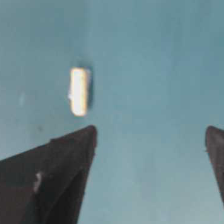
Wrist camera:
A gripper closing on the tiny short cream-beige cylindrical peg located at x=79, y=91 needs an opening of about 1 cm.
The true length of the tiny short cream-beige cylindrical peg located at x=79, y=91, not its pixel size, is 3 cm.
